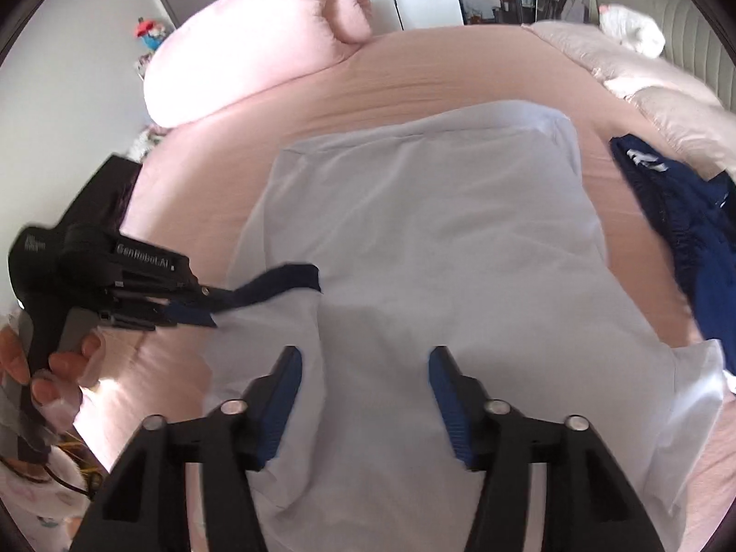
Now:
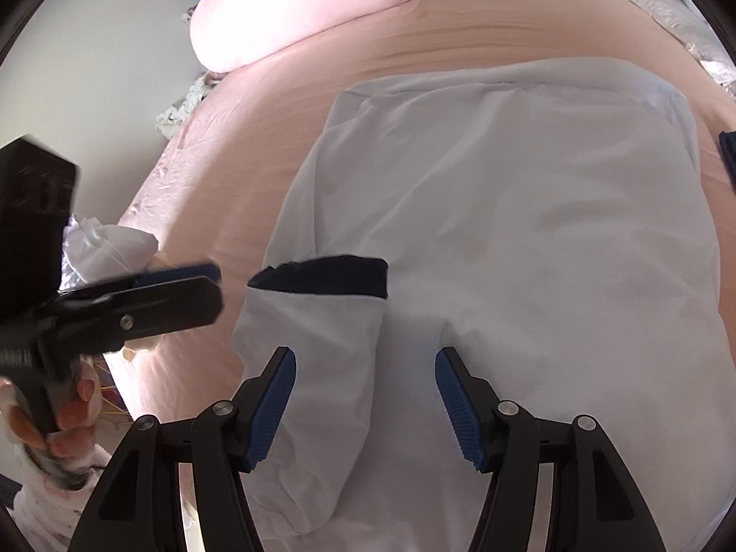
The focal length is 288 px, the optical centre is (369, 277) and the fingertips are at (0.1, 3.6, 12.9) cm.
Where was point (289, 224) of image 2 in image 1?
[244, 259]
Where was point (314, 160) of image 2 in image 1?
[262, 208]
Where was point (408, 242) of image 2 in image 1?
[338, 262]
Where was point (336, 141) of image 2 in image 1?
[279, 192]
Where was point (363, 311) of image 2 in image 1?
[312, 317]
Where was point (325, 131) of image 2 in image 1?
[270, 184]
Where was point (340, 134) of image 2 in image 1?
[282, 185]
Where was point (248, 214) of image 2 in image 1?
[204, 255]
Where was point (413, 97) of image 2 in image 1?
[341, 153]
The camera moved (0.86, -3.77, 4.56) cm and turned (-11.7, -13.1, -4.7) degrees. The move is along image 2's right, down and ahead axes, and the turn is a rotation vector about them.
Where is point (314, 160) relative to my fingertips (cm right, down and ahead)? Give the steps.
Same point in image 1: (262, 208)
Lens distortion: too large to triangulate
Depth: about 24.5 cm
Right of the camera: about -5.1 cm
Down from the camera: about -10.7 cm
From the fingertips = (right, down, depth) - fingertips = (-5.1, -10.7, 24.5) - (0.1, 3.6, 12.9) = (-5.2, -14.3, 11.6) cm
Would closing now pinch that exact spot? no
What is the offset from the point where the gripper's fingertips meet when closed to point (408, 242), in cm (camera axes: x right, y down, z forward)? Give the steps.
Same point in image 1: (338, 262)
Lens distortion: small
Corrected for the turn = (338, 262) rotated by (11.7, 13.1, 4.7) degrees = (408, 201)
Shift in y = 201 - 242 = -41 px
Pixels from centre = 201 - 277 = -76 px
Depth = (focal length * move down - pixels from centre * move ahead) / shift = (288 * (-3.77) - (-76) * 4.56) / (-41) = (-1085.76 - (-346.56)) / (-41) = -739.2 / (-41) = 18.0 cm
Right of the camera = (x - centre x) * depth / focal length = (408 - 369) * 18.0 / 288 = 2.4 cm
Down from the camera = (y - centre y) * depth / focal length = (242 - 277) * 18.0 / 288 = -2.2 cm
From the fingertips = (right, down, depth) - fingertips = (2.4, -2.2, 18.0) - (0.1, 3.6, 12.9) = (2.3, -5.8, 5.1) cm
Would closing now pinch that exact spot? no
